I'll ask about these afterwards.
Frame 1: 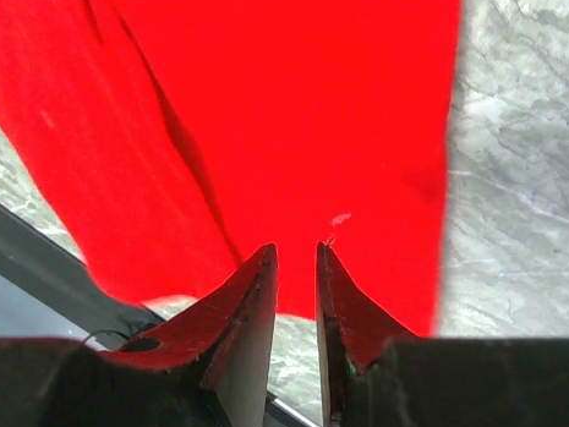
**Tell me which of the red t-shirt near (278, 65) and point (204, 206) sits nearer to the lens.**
red t-shirt near (278, 65)

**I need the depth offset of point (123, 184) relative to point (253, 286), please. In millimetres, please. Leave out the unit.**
152

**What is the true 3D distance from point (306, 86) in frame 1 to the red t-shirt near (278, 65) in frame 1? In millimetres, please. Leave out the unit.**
12

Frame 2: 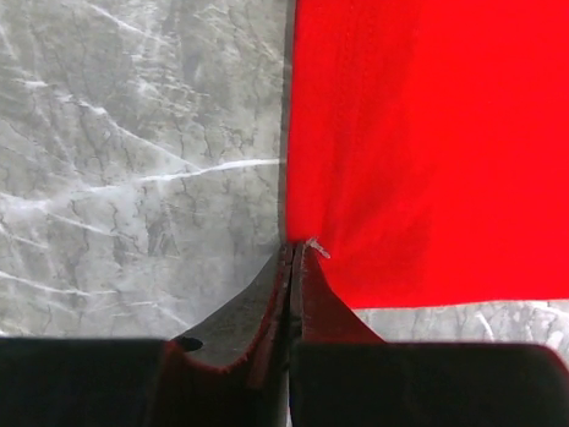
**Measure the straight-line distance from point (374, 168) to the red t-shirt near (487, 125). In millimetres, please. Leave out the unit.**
36

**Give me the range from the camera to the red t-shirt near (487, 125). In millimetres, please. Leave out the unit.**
140

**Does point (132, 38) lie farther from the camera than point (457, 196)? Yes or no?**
no

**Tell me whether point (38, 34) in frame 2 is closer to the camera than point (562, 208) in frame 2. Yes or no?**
yes

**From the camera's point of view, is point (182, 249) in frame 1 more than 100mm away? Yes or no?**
yes

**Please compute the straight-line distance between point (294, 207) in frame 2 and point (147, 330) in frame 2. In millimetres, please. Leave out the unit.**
66

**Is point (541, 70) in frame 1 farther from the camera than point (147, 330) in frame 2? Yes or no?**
no

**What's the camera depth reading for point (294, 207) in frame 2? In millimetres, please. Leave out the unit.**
149

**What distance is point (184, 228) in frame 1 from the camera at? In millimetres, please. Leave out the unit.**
262

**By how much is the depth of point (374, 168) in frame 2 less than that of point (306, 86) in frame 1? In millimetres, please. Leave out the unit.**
23

